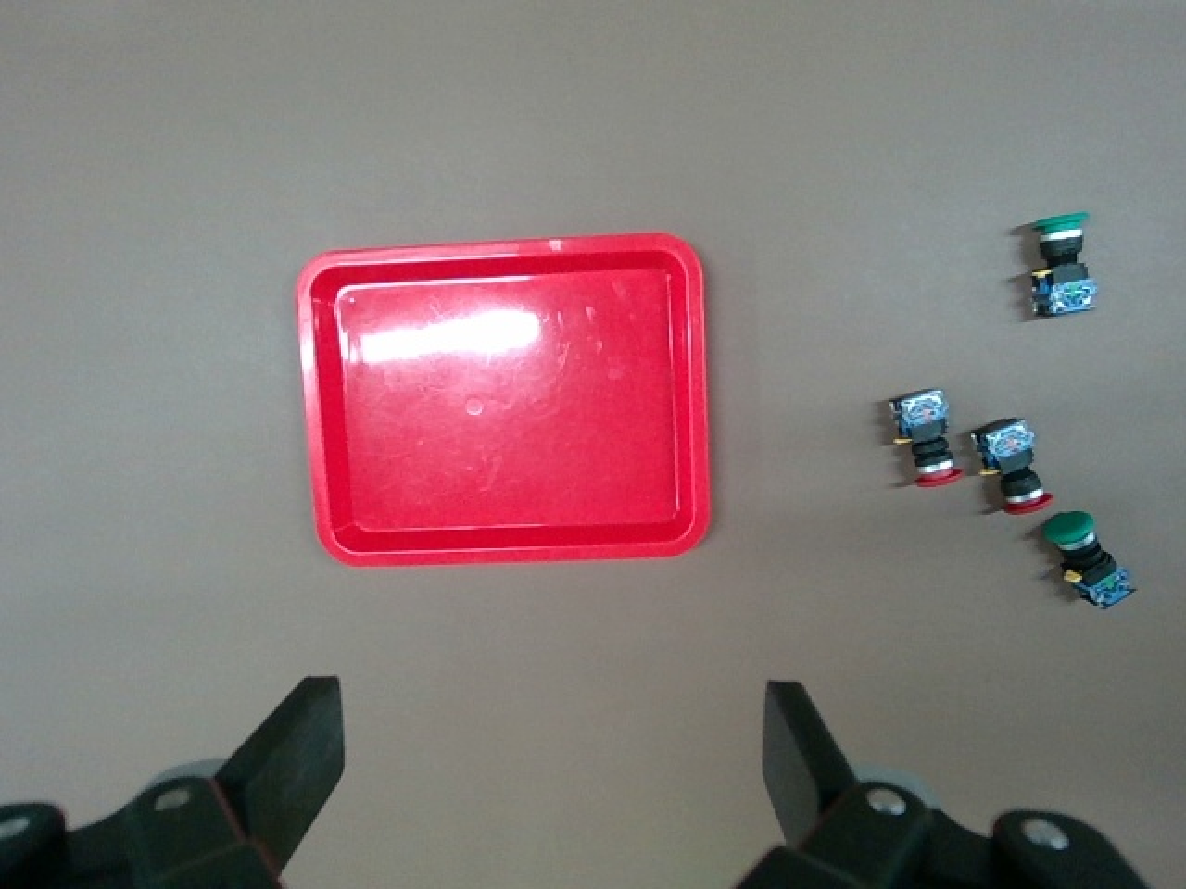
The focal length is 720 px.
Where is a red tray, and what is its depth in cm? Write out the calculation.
Position in the image: (504, 399)
Endpoints: (305, 408), (707, 393)
Apparent span = √((707 − 305)² + (408 − 393)²) = 402 px
Real span ≈ 33.4 cm
Depth = focal length × real span / apparent span = 720 × 33.4 / 402 = 59.8 cm
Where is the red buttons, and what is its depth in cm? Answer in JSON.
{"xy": [925, 438], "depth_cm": 58.6}
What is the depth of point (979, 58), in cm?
57.5
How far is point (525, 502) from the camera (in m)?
0.63
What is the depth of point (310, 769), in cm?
13.6
